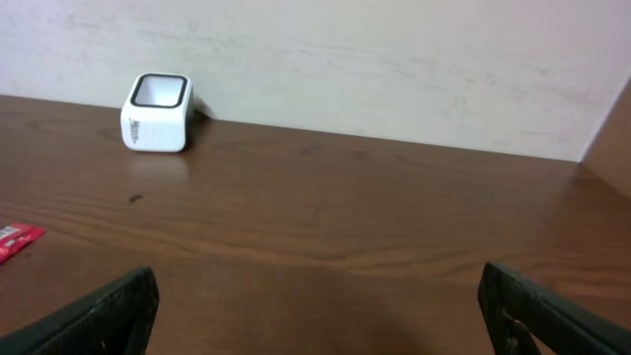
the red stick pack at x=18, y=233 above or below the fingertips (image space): Above.
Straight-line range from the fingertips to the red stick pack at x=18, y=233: 36 cm.
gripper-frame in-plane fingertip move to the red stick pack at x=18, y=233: Left: 29 cm, down: 11 cm.
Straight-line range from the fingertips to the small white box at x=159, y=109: 44 cm.
